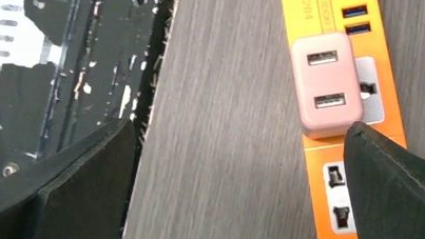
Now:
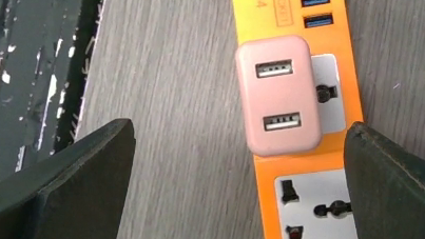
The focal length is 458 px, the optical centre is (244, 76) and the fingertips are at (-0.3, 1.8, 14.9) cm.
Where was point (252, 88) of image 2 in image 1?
[304, 74]
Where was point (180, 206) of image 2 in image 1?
[237, 199]
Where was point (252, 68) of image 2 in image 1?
[304, 58]
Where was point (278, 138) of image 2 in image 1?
[327, 114]
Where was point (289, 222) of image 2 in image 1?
[336, 204]
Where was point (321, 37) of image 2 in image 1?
[360, 43]
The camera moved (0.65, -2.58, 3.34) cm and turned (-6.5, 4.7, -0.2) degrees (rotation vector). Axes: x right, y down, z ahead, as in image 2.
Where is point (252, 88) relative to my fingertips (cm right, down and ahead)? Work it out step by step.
Same point in image 1: (304, 74)
Lens distortion: small
Corrected for the turn = (304, 74) rotated by (6.5, -4.7, 0.2) degrees = (266, 22)
Shift in y = 22 − 88 = -66 px
Pixels from centre = 22 − 76 = -54 px
Depth = (focal length × move down − pixels from centre × move ahead) / shift = (458 × (-2.58) − (-54) × 3.34) / (-66) = (-1181.64 − (-180.36)) / (-66) = -1001.28 / (-66) = 15.2 cm
Right of the camera = (x − centre x) × depth / focal length = (252 − 244) × 15.2 / 458 = 0.3 cm
Down from the camera = (y − centre y) × depth / focal length = (88 − 76) × 15.2 / 458 = 0.4 cm
From the fingertips = (right, down, depth) − fingertips = (0.3, 0.4, 15.2) − (-0.3, 1.8, 14.9) = (0.6, -1.4, 0.3) cm
Between the fingers? maybe
